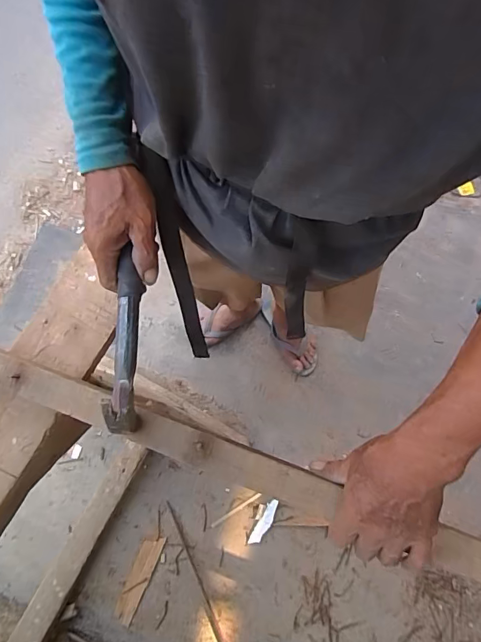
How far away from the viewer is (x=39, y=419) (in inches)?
20.04

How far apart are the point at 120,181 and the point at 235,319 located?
905 mm

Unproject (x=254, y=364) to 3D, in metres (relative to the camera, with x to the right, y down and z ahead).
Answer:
(0.044, 0.134, 1.272)

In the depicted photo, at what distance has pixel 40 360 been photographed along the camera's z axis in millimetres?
526

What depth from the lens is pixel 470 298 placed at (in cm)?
127.8

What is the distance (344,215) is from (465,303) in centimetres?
113.7

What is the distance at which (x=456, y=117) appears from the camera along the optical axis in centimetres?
21.8

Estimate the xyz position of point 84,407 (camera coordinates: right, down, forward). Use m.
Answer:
(-0.171, 0.094, 0.453)

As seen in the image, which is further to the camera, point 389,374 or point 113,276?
point 389,374

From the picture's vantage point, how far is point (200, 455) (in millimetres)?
430

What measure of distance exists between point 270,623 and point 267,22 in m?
1.326

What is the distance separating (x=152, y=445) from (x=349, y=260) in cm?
28.2

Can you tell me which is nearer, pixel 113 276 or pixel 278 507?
pixel 113 276

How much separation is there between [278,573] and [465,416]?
1039 millimetres

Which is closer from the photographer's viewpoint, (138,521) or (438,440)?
(438,440)

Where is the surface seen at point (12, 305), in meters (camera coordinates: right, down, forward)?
(-0.754, -0.052, 1.370)

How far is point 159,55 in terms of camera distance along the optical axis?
0.792ft

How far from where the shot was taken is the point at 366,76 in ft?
0.624

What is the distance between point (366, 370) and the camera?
1.249 metres

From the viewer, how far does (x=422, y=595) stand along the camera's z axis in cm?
111.9

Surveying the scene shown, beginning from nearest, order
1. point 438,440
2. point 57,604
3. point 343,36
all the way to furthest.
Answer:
point 343,36 → point 438,440 → point 57,604

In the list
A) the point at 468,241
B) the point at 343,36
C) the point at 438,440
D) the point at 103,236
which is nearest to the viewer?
the point at 343,36

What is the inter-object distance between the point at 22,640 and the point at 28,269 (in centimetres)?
106.4
